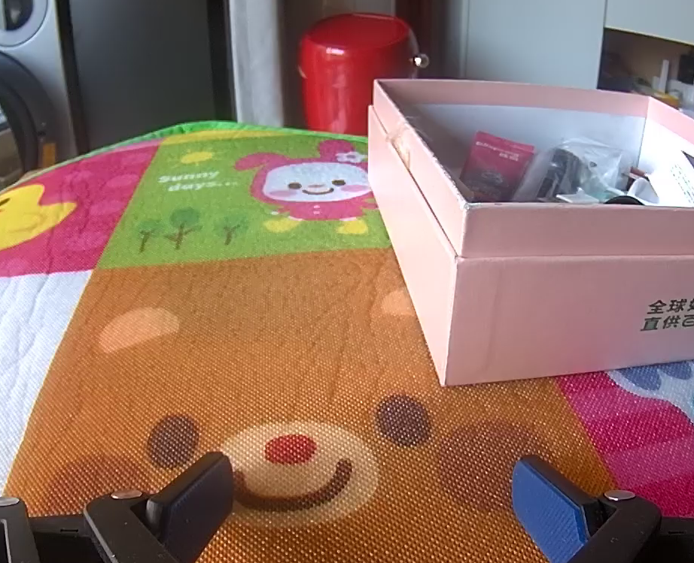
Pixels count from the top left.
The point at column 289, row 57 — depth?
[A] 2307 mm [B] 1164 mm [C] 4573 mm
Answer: B
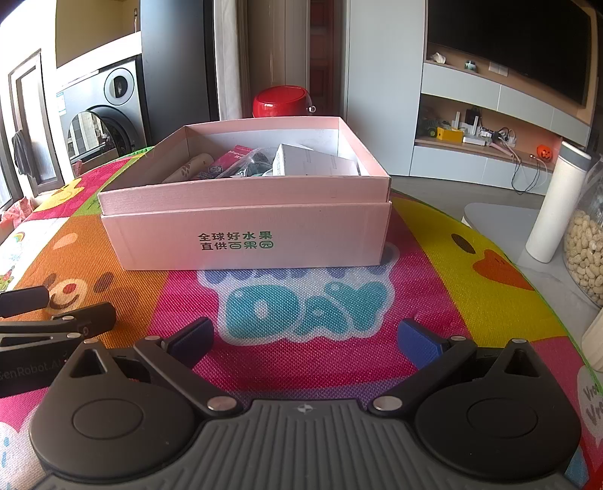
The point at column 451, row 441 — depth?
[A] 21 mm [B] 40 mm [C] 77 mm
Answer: B
